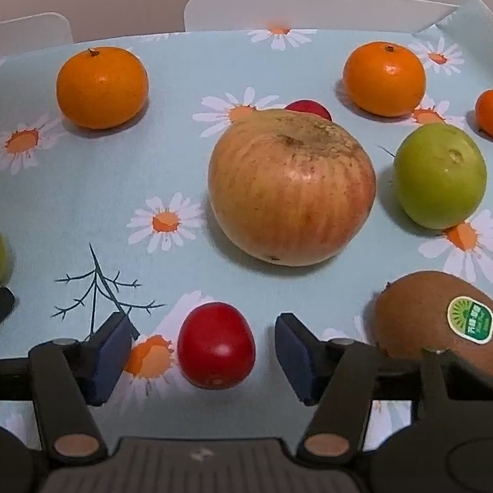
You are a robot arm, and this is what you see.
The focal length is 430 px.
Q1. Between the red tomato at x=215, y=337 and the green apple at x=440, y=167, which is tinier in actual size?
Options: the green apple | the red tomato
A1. the red tomato

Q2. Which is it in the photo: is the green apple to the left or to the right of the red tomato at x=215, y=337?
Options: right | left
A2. right

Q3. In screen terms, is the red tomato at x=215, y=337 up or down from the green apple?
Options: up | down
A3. down

